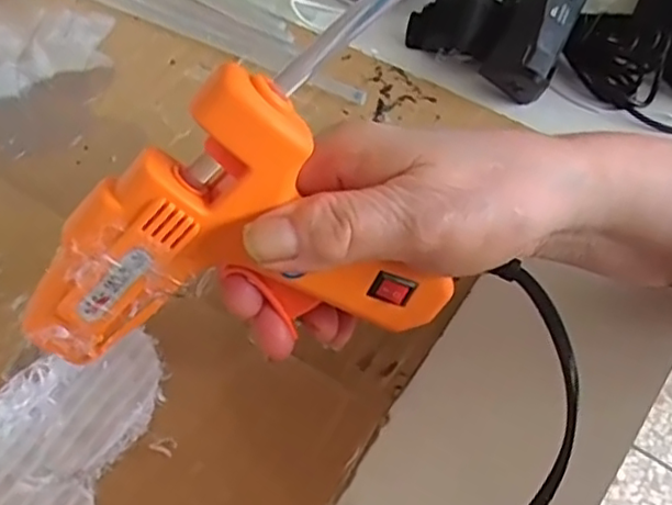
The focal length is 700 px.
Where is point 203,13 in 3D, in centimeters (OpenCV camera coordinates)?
(-8.1, -14.7, 43.1)

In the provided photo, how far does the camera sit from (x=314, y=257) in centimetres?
21.0

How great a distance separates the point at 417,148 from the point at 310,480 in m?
0.131

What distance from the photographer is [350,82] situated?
1.311 ft

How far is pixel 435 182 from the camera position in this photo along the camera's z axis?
0.698 feet

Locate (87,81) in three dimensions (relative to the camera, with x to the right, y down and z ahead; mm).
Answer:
(-140, -96, 396)

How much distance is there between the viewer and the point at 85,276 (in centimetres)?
21.3

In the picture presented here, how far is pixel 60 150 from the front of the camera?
1.183 ft

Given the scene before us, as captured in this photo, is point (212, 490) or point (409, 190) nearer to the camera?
point (409, 190)

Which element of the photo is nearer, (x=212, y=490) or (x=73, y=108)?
(x=212, y=490)

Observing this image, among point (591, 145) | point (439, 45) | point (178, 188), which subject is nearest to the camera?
point (178, 188)

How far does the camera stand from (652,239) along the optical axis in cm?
26.1

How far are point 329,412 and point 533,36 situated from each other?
23.2cm

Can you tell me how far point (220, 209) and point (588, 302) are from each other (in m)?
0.183

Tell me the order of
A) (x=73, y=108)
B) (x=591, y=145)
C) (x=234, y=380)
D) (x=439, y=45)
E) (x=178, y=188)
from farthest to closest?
(x=439, y=45), (x=73, y=108), (x=234, y=380), (x=591, y=145), (x=178, y=188)

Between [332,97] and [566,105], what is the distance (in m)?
0.139

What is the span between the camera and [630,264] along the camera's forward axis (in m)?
0.278

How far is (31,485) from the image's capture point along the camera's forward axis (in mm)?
243

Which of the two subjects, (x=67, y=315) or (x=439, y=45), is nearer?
(x=67, y=315)

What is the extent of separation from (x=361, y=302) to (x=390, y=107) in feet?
0.596

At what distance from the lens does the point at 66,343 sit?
227 mm

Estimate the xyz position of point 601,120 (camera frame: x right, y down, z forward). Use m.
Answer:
(0.153, -0.076, 0.405)

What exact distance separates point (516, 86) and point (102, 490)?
0.941 ft
